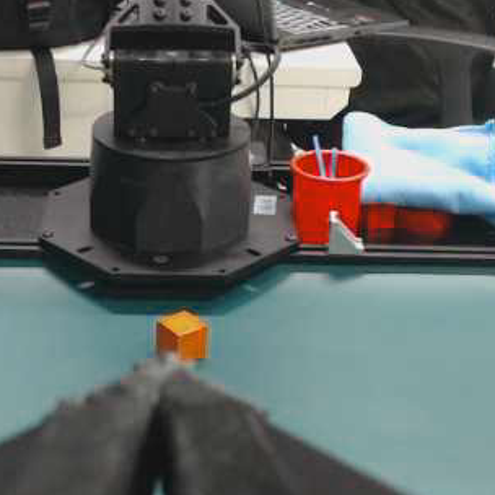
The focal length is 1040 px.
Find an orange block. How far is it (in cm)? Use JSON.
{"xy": [181, 334], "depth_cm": 68.5}
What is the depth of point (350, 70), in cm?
142.2
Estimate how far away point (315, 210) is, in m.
0.852
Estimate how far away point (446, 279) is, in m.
0.811
